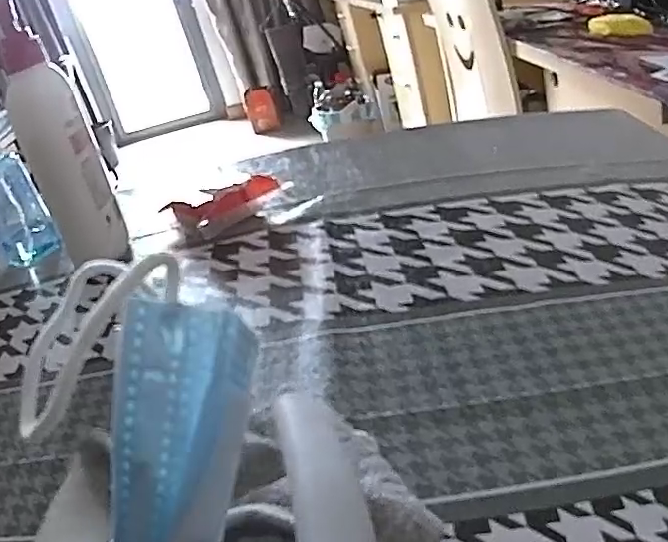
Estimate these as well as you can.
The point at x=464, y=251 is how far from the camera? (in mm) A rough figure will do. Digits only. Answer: 332
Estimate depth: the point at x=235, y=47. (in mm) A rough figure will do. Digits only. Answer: 3490
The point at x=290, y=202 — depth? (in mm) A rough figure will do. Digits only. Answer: 427
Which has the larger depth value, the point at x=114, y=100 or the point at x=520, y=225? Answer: point at x=114, y=100
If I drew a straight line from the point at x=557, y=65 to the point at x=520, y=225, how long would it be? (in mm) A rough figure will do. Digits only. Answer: 570
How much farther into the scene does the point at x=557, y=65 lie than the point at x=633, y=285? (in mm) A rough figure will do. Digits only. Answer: 519
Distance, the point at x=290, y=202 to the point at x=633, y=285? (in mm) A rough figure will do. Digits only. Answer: 236
